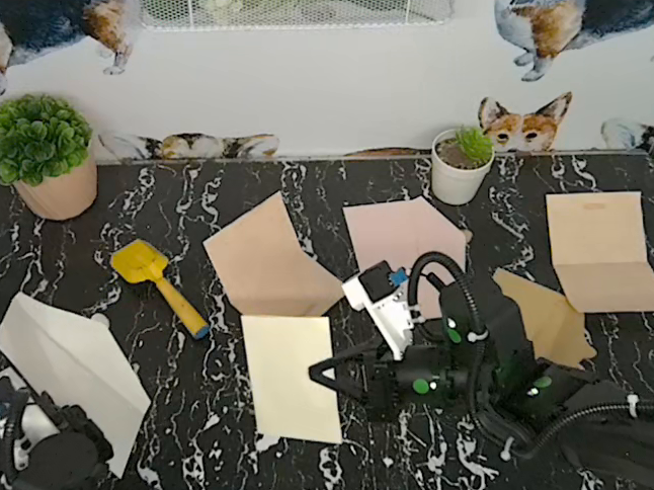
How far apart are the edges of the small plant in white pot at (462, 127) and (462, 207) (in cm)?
13.4
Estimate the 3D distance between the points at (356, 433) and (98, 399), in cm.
32.5
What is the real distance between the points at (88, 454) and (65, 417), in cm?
11.3
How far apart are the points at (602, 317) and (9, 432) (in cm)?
79.9
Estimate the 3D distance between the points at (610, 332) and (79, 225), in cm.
78.7
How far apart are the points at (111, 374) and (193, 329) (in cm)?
12.4
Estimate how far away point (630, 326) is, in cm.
103.7
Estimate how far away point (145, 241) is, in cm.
113.6
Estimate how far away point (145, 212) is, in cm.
118.1
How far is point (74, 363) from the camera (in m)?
0.913
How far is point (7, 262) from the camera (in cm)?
111.9
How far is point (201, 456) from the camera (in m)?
0.922
